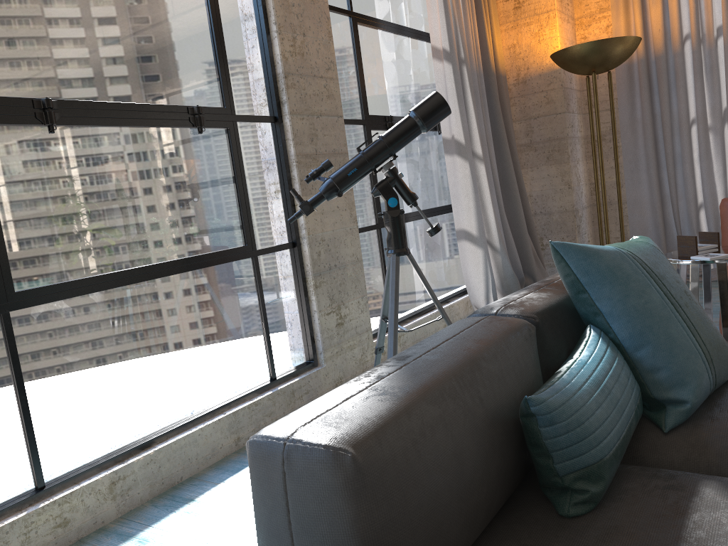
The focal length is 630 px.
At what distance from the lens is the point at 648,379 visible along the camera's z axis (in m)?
1.52

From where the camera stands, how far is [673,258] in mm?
2464

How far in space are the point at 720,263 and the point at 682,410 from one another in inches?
42.8

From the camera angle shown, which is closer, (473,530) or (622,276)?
(473,530)

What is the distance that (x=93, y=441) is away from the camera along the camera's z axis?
225cm

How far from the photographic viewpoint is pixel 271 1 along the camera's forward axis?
303 centimetres

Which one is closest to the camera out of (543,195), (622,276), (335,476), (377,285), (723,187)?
(335,476)

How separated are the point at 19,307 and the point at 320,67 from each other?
1945mm

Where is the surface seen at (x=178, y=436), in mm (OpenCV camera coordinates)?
(-737, 647, 2500)

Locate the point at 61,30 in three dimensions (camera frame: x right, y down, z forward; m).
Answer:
(-1.06, -0.85, 2.21)

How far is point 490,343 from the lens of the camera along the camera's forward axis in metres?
1.31

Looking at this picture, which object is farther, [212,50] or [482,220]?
[482,220]

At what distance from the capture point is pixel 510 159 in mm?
4727

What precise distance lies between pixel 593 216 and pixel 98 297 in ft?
14.9

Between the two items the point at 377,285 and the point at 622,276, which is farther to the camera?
the point at 377,285

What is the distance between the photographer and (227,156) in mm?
2836

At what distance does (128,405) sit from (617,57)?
3.82 m

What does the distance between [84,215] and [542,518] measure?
1839 millimetres

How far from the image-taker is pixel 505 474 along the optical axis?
1.20m

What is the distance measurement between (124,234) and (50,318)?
42cm

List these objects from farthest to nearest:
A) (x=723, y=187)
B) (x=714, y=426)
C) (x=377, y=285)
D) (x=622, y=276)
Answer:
(x=723, y=187) → (x=377, y=285) → (x=622, y=276) → (x=714, y=426)

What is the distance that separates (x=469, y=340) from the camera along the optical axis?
1.33 metres

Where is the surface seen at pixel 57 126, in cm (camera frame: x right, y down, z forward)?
(-106, -51, 219)
